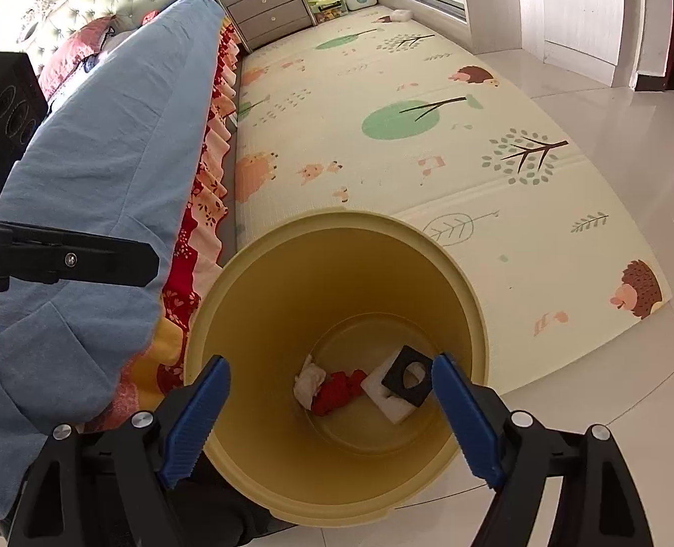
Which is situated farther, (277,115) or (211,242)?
(277,115)

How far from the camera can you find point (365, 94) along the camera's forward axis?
810mm

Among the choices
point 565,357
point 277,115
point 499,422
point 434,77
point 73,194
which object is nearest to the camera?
point 499,422

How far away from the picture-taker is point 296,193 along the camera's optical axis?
0.704m

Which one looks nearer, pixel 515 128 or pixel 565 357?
pixel 565 357

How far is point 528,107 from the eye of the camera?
0.620 metres

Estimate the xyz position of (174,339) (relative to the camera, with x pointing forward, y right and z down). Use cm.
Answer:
(30.8, -18.3, 7.5)

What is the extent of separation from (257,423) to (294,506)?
14.8cm

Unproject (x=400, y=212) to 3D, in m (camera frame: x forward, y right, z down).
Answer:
(0.596, 0.126, -0.121)

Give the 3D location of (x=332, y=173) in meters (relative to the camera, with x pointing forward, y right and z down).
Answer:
(0.699, -0.009, -0.236)

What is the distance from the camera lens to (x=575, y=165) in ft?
1.681

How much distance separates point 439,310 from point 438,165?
1.400 feet

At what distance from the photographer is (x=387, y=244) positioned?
0.296 meters

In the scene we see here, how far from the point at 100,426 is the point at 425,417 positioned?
413 millimetres

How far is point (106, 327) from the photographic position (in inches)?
9.08

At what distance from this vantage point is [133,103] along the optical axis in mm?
387

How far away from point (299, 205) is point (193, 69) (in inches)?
19.72

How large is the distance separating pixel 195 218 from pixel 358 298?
331 mm

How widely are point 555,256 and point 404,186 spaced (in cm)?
34.0

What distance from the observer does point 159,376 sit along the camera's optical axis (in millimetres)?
300

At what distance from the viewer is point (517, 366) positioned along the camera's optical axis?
0.411 meters

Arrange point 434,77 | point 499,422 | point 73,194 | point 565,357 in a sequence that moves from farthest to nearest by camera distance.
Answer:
1. point 434,77
2. point 565,357
3. point 73,194
4. point 499,422

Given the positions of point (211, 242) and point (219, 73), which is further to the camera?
point (219, 73)
